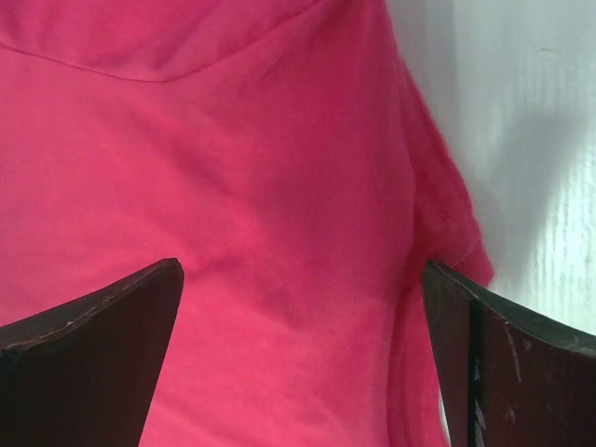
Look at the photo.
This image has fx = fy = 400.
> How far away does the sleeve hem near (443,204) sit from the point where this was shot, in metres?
0.137 metres or so.
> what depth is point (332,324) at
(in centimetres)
It's about 16.0 centimetres away.
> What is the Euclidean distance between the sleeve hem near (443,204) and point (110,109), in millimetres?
About 142 millimetres apart.
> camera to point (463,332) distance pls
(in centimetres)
Roughly 10.3 centimetres.
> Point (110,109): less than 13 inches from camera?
Yes.
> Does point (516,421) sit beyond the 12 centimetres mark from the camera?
No.
